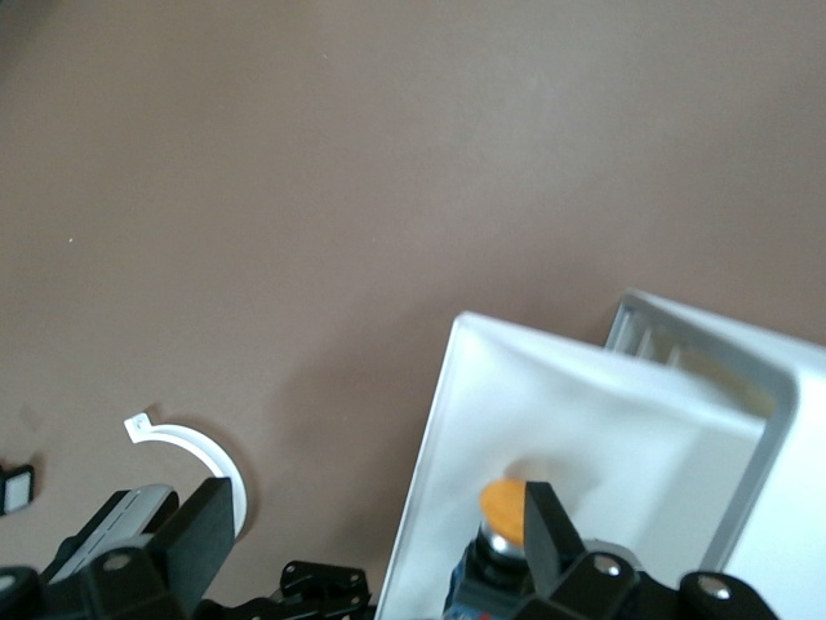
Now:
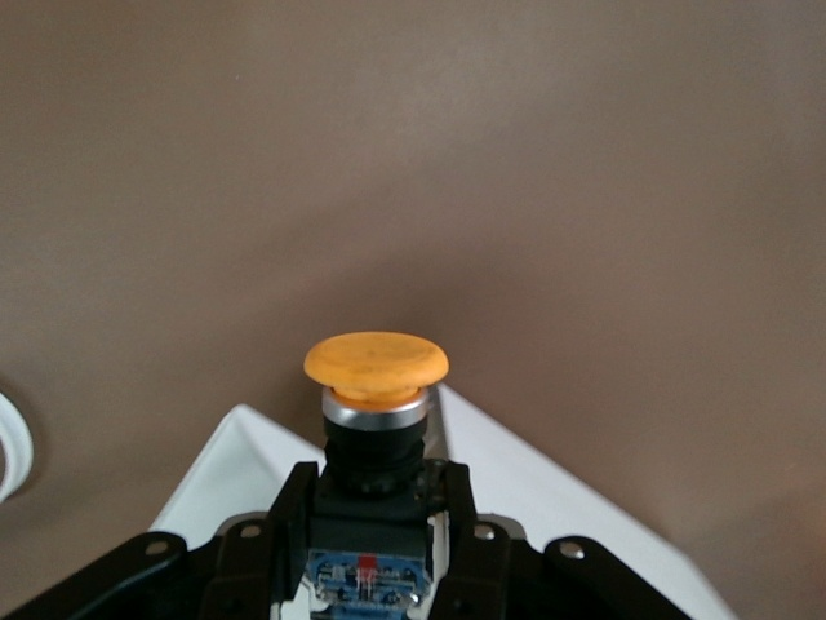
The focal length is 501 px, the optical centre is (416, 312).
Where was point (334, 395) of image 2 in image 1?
moved
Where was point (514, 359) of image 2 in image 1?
[707, 237]
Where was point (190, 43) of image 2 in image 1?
[276, 46]
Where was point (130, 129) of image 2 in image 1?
[248, 146]
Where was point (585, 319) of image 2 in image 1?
[782, 158]
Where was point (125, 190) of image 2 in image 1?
[258, 204]
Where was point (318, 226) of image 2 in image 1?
[440, 169]
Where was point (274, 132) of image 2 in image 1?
[371, 94]
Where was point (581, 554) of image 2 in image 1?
on the gripper
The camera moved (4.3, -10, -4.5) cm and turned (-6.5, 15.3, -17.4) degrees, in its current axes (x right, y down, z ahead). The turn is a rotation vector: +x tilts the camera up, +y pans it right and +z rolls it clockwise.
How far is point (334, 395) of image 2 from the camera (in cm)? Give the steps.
In image 1: it moved, so can't triangulate
Estimated depth ≈ 14.1 cm
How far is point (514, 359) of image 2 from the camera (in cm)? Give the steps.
In image 1: (707, 237)
Lens distortion: small
Without the rotation = (707, 237) rotated by (6.5, -15.3, 17.4) degrees = (569, 253)
Shift in y = 253 - 359 = -106 px
Pixels from centre = 253 - 312 = -59 px
Depth = (focal length · move down - pixels from centre · move ahead) / shift = (501 · (-10) - (-59) · (-4.5)) / (-106) = (-5010 - 265.5) / (-106) = -5275.5 / (-106) = 49.8 cm
